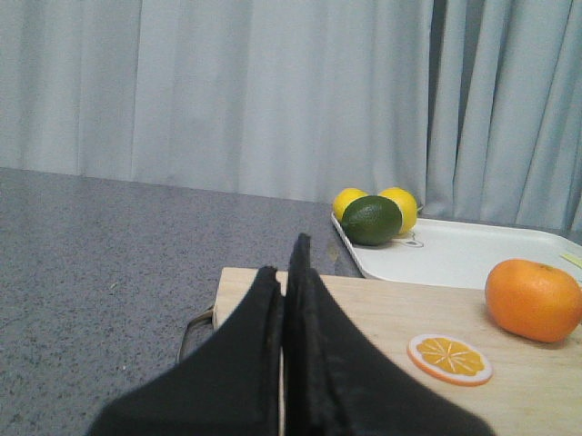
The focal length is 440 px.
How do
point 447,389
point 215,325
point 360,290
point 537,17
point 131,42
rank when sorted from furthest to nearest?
1. point 537,17
2. point 131,42
3. point 360,290
4. point 215,325
5. point 447,389

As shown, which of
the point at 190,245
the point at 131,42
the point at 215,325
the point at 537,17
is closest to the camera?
the point at 215,325

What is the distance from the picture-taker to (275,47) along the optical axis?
0.73m

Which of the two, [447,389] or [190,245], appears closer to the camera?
[447,389]

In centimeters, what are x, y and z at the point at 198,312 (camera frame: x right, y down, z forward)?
(-7.7, 9.6, 37.2)

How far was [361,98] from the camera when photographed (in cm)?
76.7

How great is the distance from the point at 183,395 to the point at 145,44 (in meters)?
0.74

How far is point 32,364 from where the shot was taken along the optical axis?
28.4cm

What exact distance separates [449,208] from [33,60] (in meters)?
0.75

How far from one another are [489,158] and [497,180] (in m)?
0.04

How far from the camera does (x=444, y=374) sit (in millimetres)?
297

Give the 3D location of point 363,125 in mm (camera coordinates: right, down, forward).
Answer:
(125, -126, 781)

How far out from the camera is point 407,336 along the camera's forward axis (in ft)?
1.14

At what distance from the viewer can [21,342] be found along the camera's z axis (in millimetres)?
305

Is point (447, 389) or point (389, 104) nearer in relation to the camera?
point (447, 389)

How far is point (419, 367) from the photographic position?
30.7 centimetres

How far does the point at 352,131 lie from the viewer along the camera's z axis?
2.563ft

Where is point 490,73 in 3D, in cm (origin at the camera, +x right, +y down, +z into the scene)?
(34.2, -21.5, 77.3)

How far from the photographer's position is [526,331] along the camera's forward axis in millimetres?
360

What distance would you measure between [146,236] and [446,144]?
537mm

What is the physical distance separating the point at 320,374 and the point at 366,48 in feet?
2.43

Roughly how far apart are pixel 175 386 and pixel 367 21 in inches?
29.74
